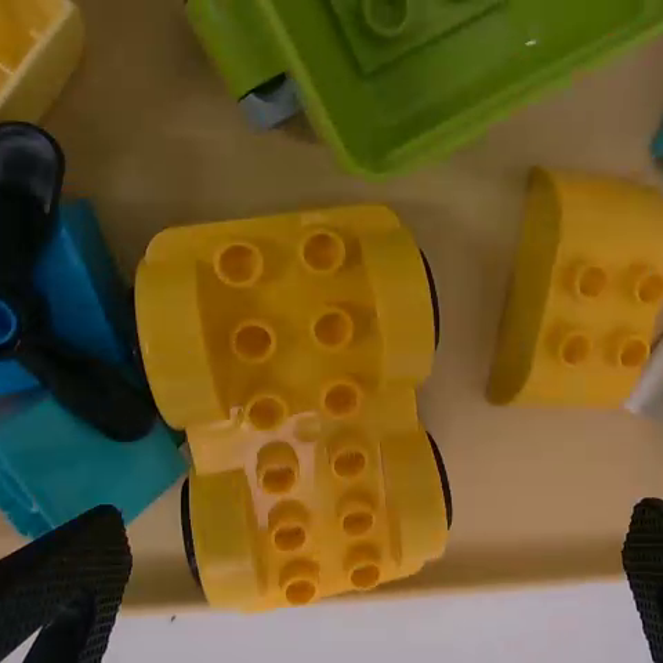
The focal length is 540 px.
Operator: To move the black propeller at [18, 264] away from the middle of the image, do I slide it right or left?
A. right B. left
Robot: B. left
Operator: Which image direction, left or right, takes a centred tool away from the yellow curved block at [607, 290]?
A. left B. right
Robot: A. left
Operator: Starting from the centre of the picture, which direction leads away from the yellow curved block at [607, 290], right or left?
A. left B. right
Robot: A. left
